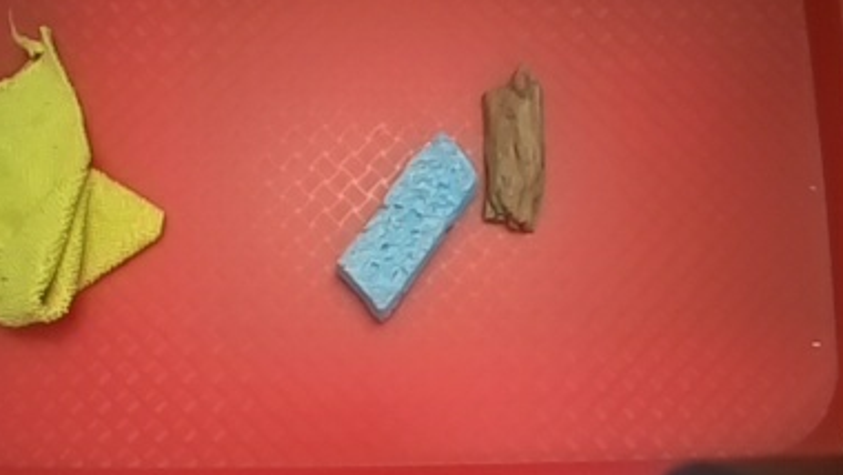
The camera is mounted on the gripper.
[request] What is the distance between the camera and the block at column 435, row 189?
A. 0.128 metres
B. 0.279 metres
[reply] B
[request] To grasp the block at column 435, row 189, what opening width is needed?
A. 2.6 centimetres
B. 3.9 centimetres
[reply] A
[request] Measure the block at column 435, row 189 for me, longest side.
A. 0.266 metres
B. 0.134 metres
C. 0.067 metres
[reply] C
